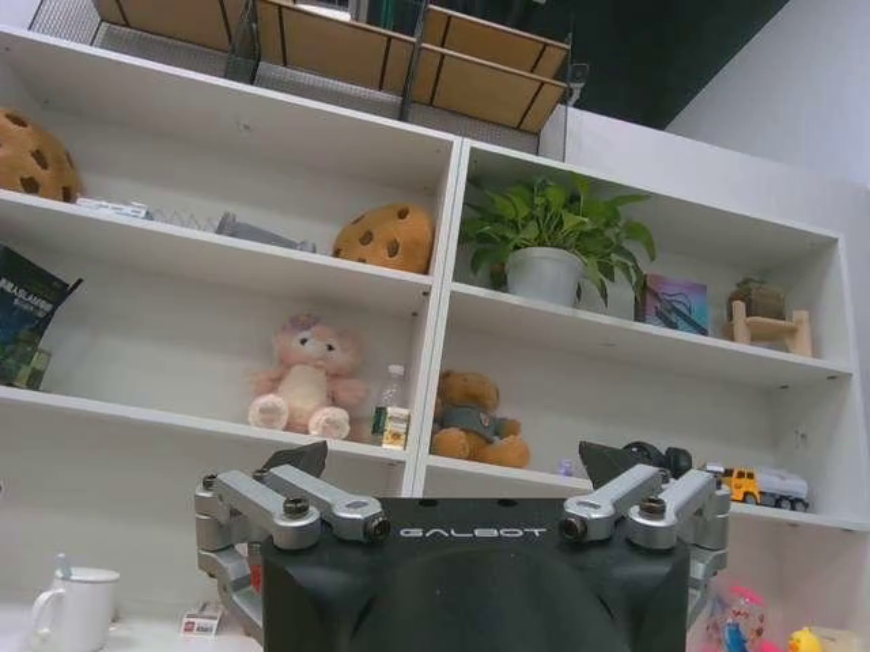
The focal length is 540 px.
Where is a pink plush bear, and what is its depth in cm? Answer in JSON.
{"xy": [303, 397], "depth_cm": 104.6}
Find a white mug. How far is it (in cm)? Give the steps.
Location: (74, 611)
Edges: (34, 604), (113, 614)
Apparent size = sqrt((113 - 34)^2 + (614 - 604)^2) = 80 px
Real size: about 10.1 cm
Distance = focal length * real size / apparent size = 540 * 10.1 / 80 = 68.2 cm
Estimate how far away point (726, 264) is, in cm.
150.2
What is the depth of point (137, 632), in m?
0.844
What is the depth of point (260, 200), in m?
1.304
